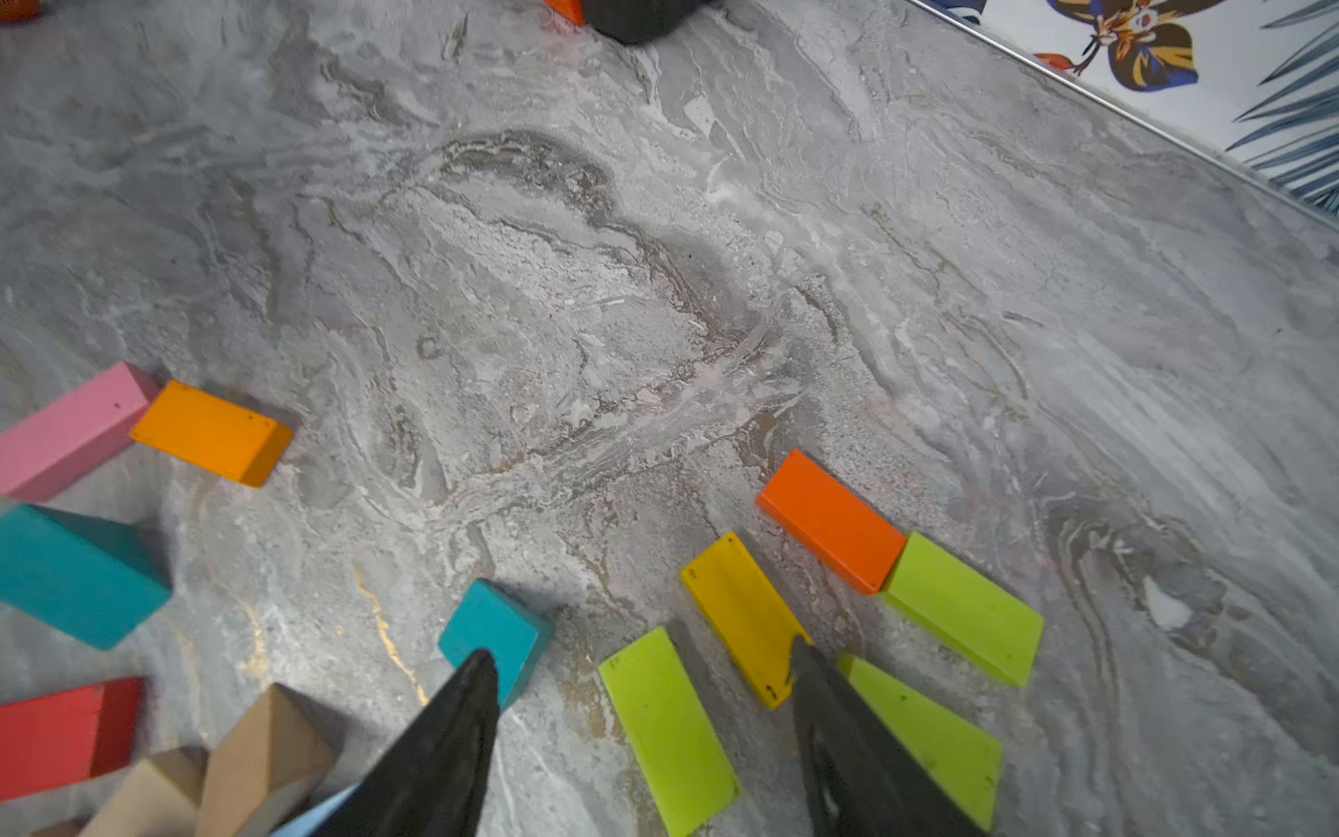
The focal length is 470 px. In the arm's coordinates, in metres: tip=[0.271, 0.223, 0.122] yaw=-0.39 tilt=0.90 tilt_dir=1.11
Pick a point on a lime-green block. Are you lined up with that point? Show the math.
Lime-green block: pixel (667, 725)
Where the gripper would land if lowered vertically: (629, 658)
Error right in the picture ≈ 0.015 m
Error up in the picture ≈ -0.021 m
Picture right, in the arm's axes = (cos(yaw), sin(yaw)) = (cos(-0.39), sin(-0.39)) = (0.925, -0.380)
Picture up, in the arm's axes = (-sin(yaw), cos(yaw)) = (0.380, 0.925)
Move = error right × picture right + error up × picture up = 0.015 × (0.925, -0.380) + (-0.021) × (0.380, 0.925) = (0.006, -0.025) m
Goal = tip + move = (0.271, 0.223) + (0.006, -0.025) = (0.277, 0.198) m
Distance to move = √(0.006² + (-0.025)²) = 0.026 m
Lined up (within 0.02 m)? 0.026 ≥ 0.02, so no
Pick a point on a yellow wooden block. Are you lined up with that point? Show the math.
Yellow wooden block: pixel (750, 617)
Where the gripper would land if lowered vertically: (629, 658)
Error right in the picture ≈ 0.050 m
Error up in the picture ≈ 0.015 m
Picture right, in the arm's axes = (cos(yaw), sin(yaw)) = (cos(-0.39), sin(-0.39)) = (0.925, -0.380)
Picture up, in the arm's axes = (-sin(yaw), cos(yaw)) = (0.380, 0.925)
Move = error right × picture right + error up × picture up = 0.050 × (0.925, -0.380) + 0.015 × (0.380, 0.925) = (0.052, -0.005) m
Goal = tip + move = (0.271, 0.223) + (0.052, -0.005) = (0.323, 0.218) m
Distance to move = √(0.052² + (-0.005)²) = 0.052 m
Lined up (within 0.02 m)? 0.052 ≥ 0.02, so no
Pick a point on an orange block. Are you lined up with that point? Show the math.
Orange block: pixel (806, 501)
Where the gripper would land if lowered vertically: (629, 658)
Error right in the picture ≈ 0.079 m
Error up in the picture ≈ 0.061 m
Picture right, in the arm's axes = (cos(yaw), sin(yaw)) = (cos(-0.39), sin(-0.39)) = (0.925, -0.380)
Picture up, in the arm's axes = (-sin(yaw), cos(yaw)) = (0.380, 0.925)
Move = error right × picture right + error up × picture up = 0.079 × (0.925, -0.380) + 0.061 × (0.380, 0.925) = (0.096, 0.026) m
Goal = tip + move = (0.271, 0.223) + (0.096, 0.026) = (0.367, 0.249) m
Distance to move = √(0.096² + 0.026²) = 0.099 m
Lined up (within 0.02 m)? 0.099 ≥ 0.02, so no
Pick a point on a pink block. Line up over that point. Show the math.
Pink block: pixel (123, 396)
Where the gripper would land if lowered vertically: (629, 658)
Error right in the picture ≈ -0.236 m
Error up in the picture ≈ 0.099 m
Picture right, in the arm's axes = (cos(yaw), sin(yaw)) = (cos(-0.39), sin(-0.39)) = (0.925, -0.380)
Picture up, in the arm's axes = (-sin(yaw), cos(yaw)) = (0.380, 0.925)
Move = error right × picture right + error up × picture up = -0.236 × (0.925, -0.380) + 0.099 × (0.380, 0.925) = (-0.181, 0.181) m
Goal = tip + move = (0.271, 0.223) + (-0.181, 0.181) = (0.090, 0.404) m
Distance to move = √((-0.181)² + 0.181²) = 0.256 m
Lined up before the move (within 0.02 m)? 0.256 ≥ 0.02, so no
